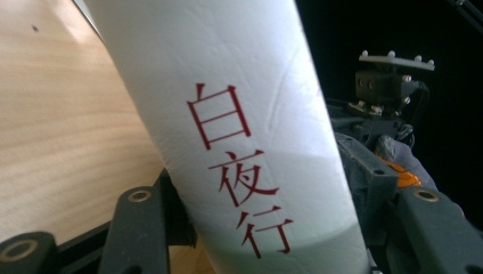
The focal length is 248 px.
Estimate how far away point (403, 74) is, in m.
0.23
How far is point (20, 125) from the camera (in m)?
0.14
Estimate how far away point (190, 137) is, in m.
0.06
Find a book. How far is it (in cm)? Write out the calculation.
Position in the image: (239, 142)
Opposite edges: (161, 155), (325, 106)
Apparent size = √((325 − 161)² + (155 − 106)²) = 171 px
Actual size ≈ 4.4 cm
Distance = focal length × actual size / apparent size = 248 × 4.4 / 171 = 6.4 cm
